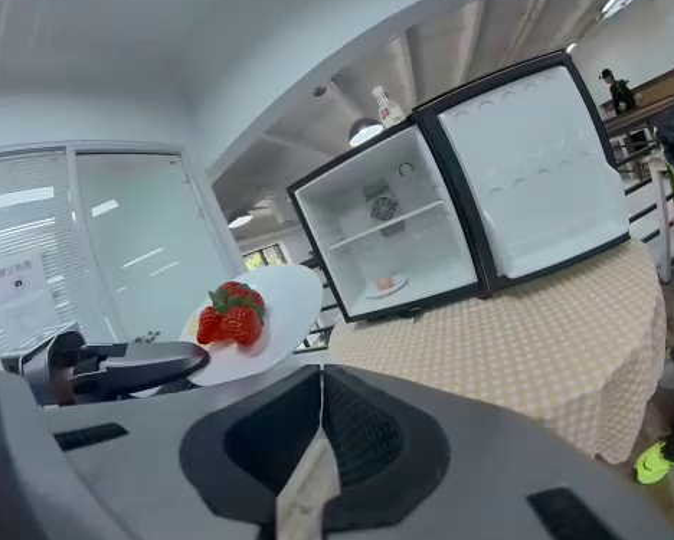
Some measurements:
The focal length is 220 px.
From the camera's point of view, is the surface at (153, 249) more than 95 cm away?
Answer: yes
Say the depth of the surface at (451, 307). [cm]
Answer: 55.8 cm
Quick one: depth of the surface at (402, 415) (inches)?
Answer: 2.5 in
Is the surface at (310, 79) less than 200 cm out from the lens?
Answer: yes
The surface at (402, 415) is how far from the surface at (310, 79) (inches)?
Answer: 71.9 in
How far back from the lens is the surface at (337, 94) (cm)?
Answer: 232.4 cm
